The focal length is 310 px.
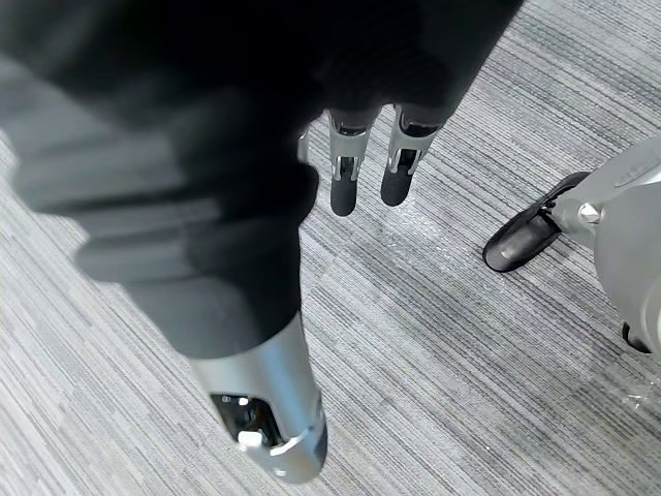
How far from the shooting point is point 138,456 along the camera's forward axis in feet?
2.549

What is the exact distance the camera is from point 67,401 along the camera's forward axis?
2.799 feet

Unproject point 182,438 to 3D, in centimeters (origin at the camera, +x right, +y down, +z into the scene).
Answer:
(-33.1, 42.4, 74.0)

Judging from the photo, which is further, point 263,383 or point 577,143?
point 577,143

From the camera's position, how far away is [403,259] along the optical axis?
58.6cm

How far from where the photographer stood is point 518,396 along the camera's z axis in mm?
537

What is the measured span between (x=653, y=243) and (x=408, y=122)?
0.591 feet

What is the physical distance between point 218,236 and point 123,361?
0.916m

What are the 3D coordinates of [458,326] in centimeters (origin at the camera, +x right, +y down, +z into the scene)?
(24.5, 11.8, 56.0)

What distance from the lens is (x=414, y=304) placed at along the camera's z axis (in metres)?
0.580

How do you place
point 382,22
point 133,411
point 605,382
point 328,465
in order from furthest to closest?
point 133,411, point 328,465, point 605,382, point 382,22

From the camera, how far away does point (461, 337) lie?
0.559m

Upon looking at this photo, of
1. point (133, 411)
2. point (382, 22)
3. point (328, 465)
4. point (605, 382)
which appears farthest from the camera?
point (133, 411)

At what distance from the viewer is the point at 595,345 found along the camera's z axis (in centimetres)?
51.0

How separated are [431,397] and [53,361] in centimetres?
100.2

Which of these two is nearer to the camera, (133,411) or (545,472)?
(545,472)

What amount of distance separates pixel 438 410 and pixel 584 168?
487 mm

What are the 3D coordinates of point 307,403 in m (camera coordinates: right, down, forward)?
(-0.003, 0.035, 0.075)

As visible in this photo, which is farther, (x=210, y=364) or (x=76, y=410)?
(x=76, y=410)

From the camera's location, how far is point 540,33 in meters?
0.545

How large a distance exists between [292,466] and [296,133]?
0.273 feet

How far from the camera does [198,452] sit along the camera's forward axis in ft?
2.385
